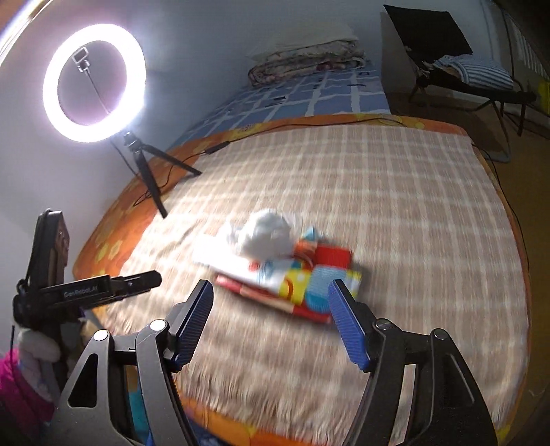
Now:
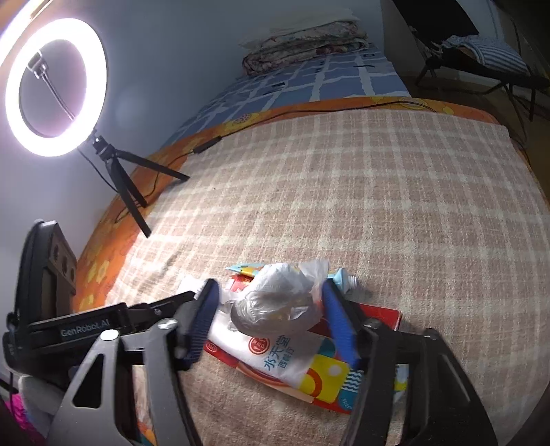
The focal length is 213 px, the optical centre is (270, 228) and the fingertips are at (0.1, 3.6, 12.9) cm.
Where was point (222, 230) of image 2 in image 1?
[231, 209]
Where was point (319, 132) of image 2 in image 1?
[308, 142]
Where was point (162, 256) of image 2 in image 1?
[180, 229]
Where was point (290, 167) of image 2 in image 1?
[284, 166]
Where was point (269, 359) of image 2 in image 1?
[261, 273]
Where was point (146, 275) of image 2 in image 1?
[164, 245]
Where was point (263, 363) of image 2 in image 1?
[257, 277]
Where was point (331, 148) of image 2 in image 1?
[316, 154]
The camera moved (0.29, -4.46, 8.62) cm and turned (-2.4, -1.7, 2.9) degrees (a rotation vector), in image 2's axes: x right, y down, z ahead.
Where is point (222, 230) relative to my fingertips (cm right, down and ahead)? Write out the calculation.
Same point in image 1: (231, 209)
Lens distortion: small
Without the rotation = (231, 209) rotated by (2.4, 1.7, -2.9) degrees = (236, 202)
Shift in y = 202 - 230 = -28 px
Pixels from centre = 202 - 228 = -26 px
Depth = (focal length * move down - pixels from centre * move ahead) / shift = (213 * (-4.46) - (-26) * 8.62) / (-28) = (-949.98 - (-224.12)) / (-28) = -725.86 / (-28) = 25.9 cm
Right of the camera = (x - centre x) * depth / focal length = (222 - 270) * 25.9 / 213 = -5.8 cm
Down from the camera = (y - centre y) * depth / focal length = (230 - 228) * 25.9 / 213 = 0.2 cm
From the fingertips = (right, down, depth) - fingertips = (-5.8, 0.2, 25.9) - (0.1, 3.6, 12.9) = (-5.9, -3.4, 13.0) cm
Between the fingers? no
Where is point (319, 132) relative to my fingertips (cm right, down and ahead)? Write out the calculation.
Same point in image 1: (308, 142)
Lens distortion: small
Without the rotation = (308, 142) rotated by (2.4, 1.7, -2.9) degrees = (311, 129)
Shift in x = 311 - 319 = -8 px, too small to triangulate
Depth ~ 29.6 cm
Right of the camera ~ 7.5 cm
Down from the camera ~ -14.6 cm
From the fingertips = (right, down, depth) - fingertips = (7.5, -14.6, 29.6) - (0.1, 3.6, 12.9) = (7.4, -18.2, 16.7) cm
Between the fingers? no
